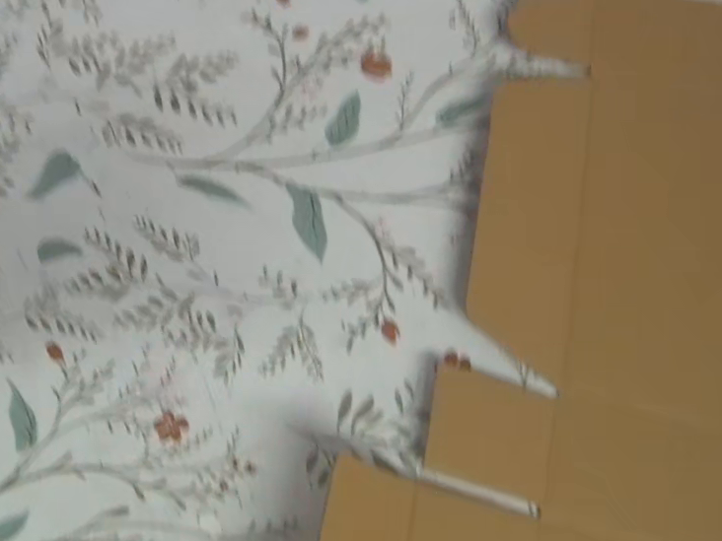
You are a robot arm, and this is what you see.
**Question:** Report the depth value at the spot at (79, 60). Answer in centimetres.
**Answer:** About 32.4 centimetres.

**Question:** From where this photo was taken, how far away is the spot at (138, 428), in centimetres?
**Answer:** About 27.6 centimetres.

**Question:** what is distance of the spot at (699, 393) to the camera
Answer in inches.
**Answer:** About 12.9 inches.

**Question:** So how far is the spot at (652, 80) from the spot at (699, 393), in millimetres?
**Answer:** About 139 millimetres.

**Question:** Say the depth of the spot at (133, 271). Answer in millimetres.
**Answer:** About 296 millimetres.

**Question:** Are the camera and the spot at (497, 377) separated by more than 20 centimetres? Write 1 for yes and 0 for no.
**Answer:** 1

